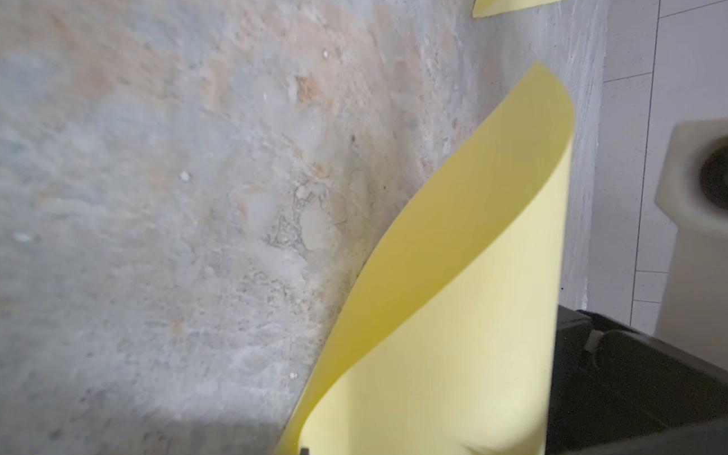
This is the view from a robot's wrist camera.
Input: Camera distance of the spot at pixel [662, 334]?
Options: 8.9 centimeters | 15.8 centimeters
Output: 15.8 centimeters
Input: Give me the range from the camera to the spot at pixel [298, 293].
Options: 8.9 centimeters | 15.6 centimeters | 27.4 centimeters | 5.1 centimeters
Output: 8.9 centimeters
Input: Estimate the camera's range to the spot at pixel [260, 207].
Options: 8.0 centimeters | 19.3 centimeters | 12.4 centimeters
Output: 8.0 centimeters
